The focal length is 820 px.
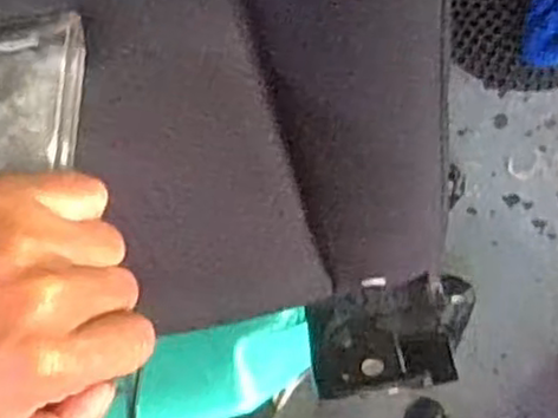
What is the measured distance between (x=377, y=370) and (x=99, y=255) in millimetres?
376

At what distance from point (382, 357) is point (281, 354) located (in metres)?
0.086

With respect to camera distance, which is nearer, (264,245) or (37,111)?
(37,111)

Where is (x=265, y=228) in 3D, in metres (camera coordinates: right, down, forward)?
(-0.010, 0.016, 0.687)

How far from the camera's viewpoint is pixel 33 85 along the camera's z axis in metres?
0.347

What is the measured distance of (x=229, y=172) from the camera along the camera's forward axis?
26.82 inches

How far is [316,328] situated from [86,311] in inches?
15.23

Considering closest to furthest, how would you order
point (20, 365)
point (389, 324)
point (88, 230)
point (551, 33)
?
point (20, 365) < point (88, 230) < point (389, 324) < point (551, 33)

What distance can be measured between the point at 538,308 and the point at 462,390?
0.498 ft

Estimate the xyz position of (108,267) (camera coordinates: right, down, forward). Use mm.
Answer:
(-69, 23, 345)

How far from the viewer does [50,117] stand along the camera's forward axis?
1.128 feet

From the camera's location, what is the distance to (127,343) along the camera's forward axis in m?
0.328

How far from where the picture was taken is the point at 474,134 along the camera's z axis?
3.389ft

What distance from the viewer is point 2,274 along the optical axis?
302 millimetres

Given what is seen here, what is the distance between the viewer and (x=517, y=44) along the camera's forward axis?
3.146ft

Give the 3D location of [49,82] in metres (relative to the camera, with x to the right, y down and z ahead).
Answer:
(-0.094, -0.053, 0.346)

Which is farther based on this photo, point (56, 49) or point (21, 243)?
point (56, 49)

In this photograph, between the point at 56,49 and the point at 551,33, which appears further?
the point at 551,33

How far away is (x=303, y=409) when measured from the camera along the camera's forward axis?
1.180 metres

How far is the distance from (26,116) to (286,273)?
37.1 cm

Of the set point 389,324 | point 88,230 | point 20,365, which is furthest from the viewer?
point 389,324

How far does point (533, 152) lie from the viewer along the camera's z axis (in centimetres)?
102.6

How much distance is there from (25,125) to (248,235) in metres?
0.356
